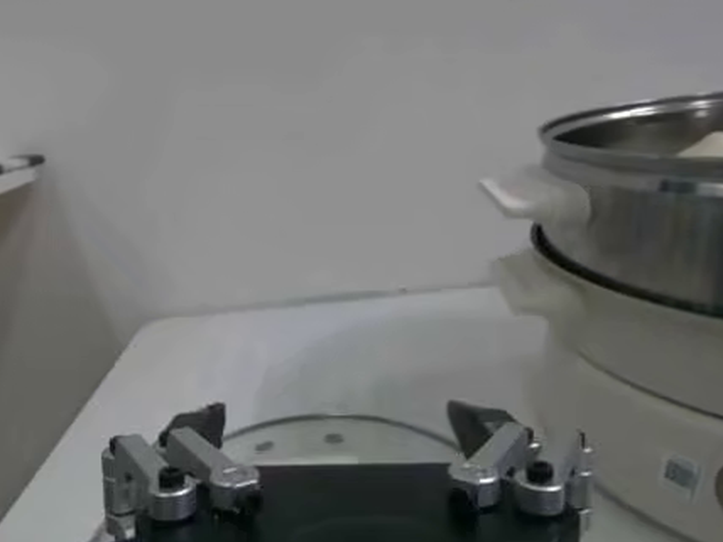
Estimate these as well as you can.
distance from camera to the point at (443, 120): 633 millimetres
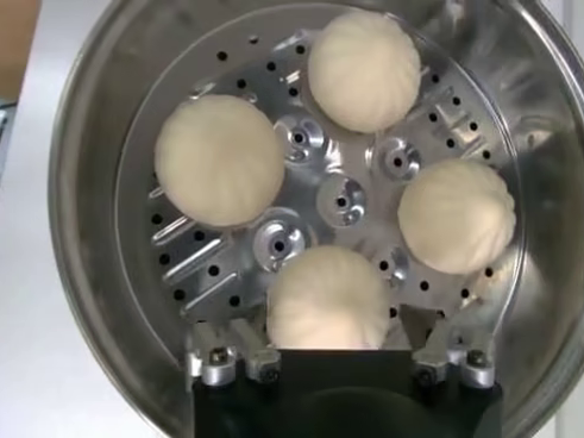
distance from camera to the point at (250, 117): 216 millimetres
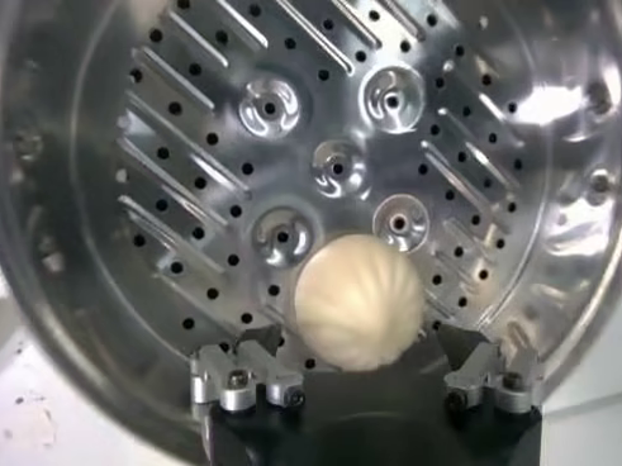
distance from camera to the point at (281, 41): 243 millimetres
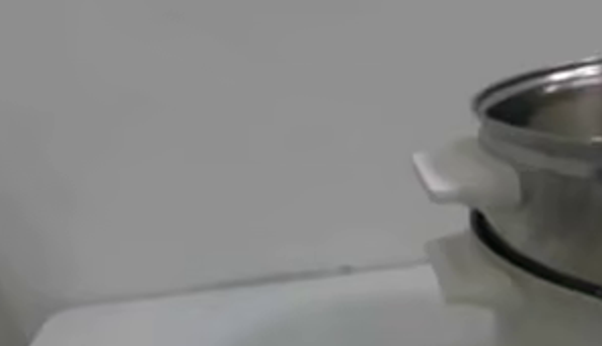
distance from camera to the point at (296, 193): 702 millimetres
